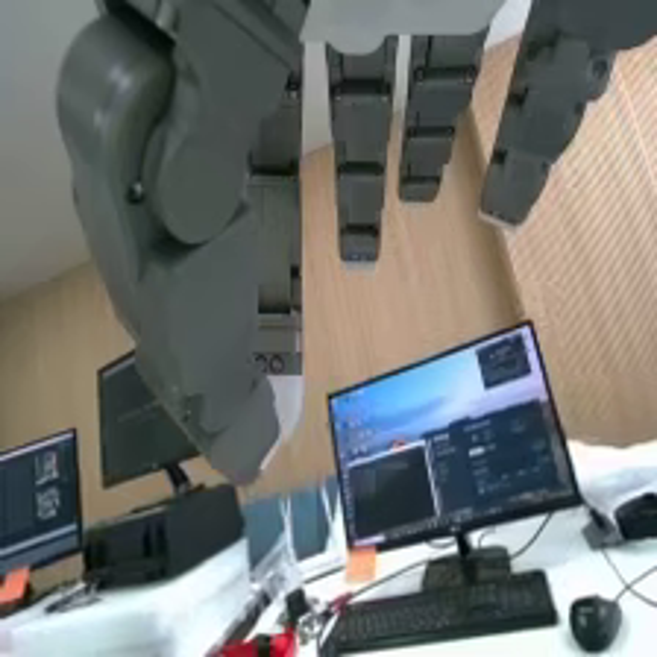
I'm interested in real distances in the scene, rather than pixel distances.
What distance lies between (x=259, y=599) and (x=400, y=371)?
0.69 meters

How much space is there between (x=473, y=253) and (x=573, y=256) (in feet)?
1.97

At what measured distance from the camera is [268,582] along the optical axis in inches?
39.84

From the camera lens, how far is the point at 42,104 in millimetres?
2247

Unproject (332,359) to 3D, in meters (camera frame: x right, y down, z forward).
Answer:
(0.001, 0.171, 2.850)

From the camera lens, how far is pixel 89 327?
3.54 m

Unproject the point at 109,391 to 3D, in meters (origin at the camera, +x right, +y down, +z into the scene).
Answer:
(-0.767, 0.167, 1.375)

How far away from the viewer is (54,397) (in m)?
3.58

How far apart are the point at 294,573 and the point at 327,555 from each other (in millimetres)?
236

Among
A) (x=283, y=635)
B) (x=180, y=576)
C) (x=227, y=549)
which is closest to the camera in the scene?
(x=283, y=635)

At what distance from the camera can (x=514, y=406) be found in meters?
0.91

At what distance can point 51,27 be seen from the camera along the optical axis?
1941mm

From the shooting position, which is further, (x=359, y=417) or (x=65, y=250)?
(x=65, y=250)

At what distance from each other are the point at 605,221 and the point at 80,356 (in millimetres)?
4036

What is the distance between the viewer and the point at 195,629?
3.213 feet

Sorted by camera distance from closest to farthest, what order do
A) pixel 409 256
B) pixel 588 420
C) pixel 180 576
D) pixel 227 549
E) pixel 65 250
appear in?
pixel 180 576, pixel 227 549, pixel 588 420, pixel 409 256, pixel 65 250

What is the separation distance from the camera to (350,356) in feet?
9.26

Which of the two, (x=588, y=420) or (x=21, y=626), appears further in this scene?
(x=588, y=420)

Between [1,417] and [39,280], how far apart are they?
1.04 m

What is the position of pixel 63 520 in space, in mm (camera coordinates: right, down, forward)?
(-888, 480, 1312)

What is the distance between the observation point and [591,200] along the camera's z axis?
2243 millimetres

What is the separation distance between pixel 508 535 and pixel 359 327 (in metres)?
1.85

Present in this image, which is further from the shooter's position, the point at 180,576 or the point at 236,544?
the point at 236,544
